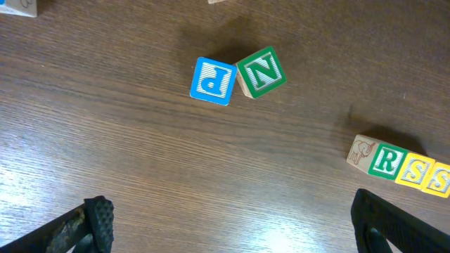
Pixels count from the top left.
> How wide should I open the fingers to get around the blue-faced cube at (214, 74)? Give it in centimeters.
3.0 centimetres
